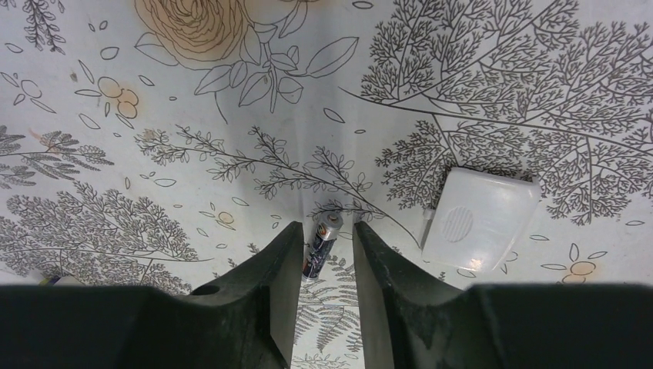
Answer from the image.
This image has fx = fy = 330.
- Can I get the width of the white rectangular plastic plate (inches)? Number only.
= 1.4
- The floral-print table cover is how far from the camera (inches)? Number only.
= 5.7
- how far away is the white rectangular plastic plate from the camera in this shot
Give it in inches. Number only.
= 5.1
